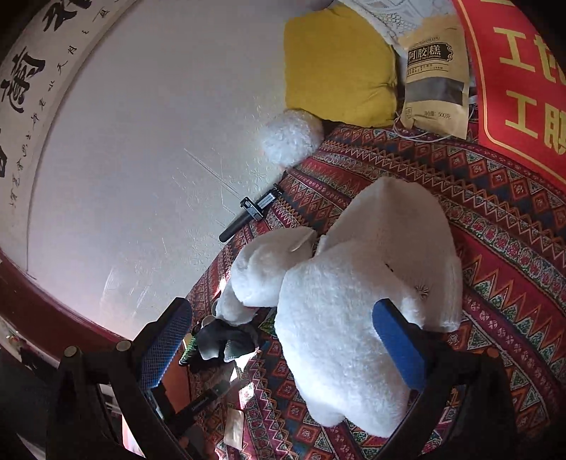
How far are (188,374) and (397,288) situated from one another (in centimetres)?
56.2

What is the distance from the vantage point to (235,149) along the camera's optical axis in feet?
2.097

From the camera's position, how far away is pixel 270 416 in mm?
243

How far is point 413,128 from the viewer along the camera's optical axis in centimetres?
34.0

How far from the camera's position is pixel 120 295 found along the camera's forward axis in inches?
29.44

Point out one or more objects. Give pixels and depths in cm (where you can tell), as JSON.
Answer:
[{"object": "big white plush toy", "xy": [354, 283], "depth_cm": 15.6}, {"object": "black rod", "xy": [251, 212], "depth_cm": 58.6}, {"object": "yellow cushion", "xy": [340, 64], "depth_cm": 38.7}, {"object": "kraft pouch", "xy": [435, 71]}]

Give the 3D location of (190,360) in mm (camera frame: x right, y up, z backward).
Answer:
(-197, -279, -394)

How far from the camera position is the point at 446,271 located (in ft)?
0.587

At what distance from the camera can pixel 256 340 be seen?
1.159ft

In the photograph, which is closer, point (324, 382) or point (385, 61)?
point (324, 382)

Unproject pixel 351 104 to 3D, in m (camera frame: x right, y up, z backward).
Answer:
(0.174, 0.314, -0.437)

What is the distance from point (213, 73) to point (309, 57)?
0.938ft

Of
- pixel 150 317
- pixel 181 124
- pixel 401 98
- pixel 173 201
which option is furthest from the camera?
pixel 150 317

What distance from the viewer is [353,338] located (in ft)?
0.466

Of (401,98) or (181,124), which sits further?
(181,124)

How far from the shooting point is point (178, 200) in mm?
658

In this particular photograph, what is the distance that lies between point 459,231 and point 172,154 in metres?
0.720

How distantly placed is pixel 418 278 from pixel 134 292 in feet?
3.213
